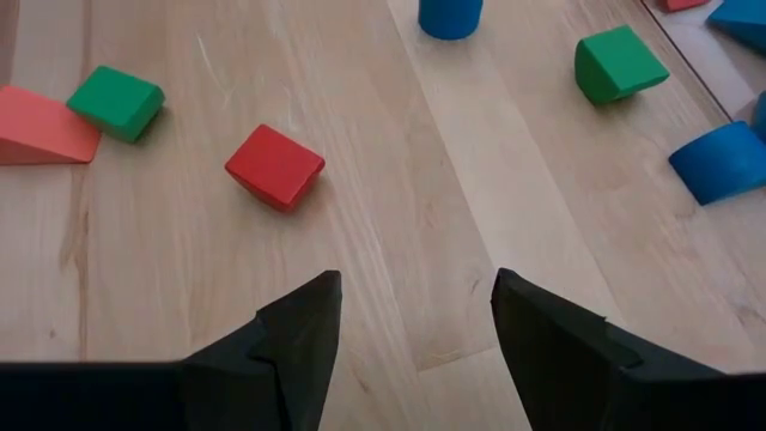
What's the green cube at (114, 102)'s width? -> ~40 millimeters
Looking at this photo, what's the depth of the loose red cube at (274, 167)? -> ~182 millimeters
